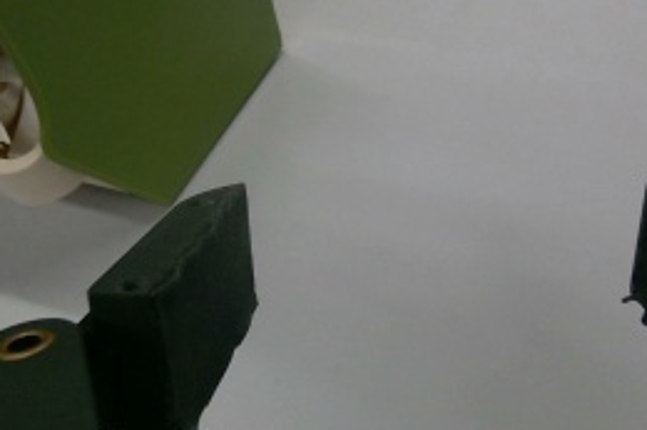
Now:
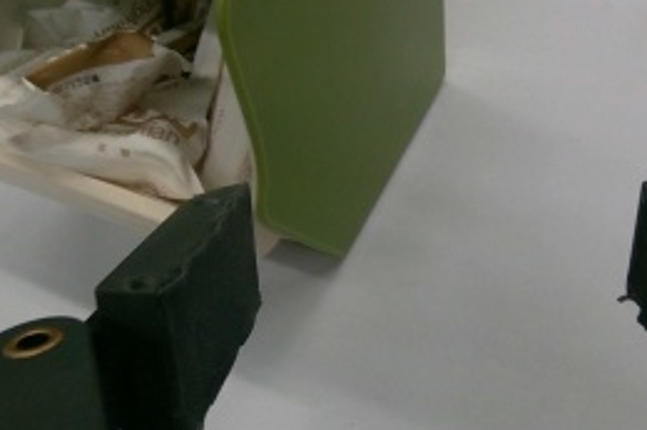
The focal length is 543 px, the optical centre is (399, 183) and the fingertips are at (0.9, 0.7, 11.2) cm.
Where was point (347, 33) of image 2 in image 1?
out of view
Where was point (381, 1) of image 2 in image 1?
out of view
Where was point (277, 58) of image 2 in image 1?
[43, 11]
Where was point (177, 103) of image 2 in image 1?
out of view
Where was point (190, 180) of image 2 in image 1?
out of view
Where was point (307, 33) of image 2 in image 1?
out of view
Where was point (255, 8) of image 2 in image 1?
out of view
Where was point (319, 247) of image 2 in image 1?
[132, 191]
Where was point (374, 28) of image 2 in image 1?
out of view
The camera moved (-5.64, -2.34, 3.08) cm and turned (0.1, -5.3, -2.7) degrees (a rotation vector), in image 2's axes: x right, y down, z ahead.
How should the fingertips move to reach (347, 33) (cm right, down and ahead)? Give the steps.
In image 1: out of view, so can't triangulate
Estimated depth ≈ 16.9 cm
Right of the camera = (x - centre x) * depth / focal length = (347 - 399) * 16.9 / 543 = -1.6 cm
Down from the camera = (y - centre y) * depth / focal length = (33 - 183) * 16.9 / 543 = -4.7 cm
Offset = (right, down, depth) - fingertips = (-1.6, -4.7, 16.9) - (0.9, 0.7, 11.2) = (-2.5, -5.4, 5.7) cm
If I closed now, would that point be between the fingertips? no
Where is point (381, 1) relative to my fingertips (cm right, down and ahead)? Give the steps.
In image 1: out of view, so can't triangulate
Estimated depth ≈ 18.6 cm
Right of the camera = (x - centre x) * depth / focal length = (381 - 399) * 18.6 / 543 = -0.6 cm
Down from the camera = (y - centre y) * depth / focal length = (1 - 183) * 18.6 / 543 = -6.2 cm
Offset = (right, down, depth) - fingertips = (-0.6, -6.2, 18.6) - (0.9, 0.7, 11.2) = (-1.5, -6.9, 7.4) cm
If I closed now, would that point be between the fingertips? no
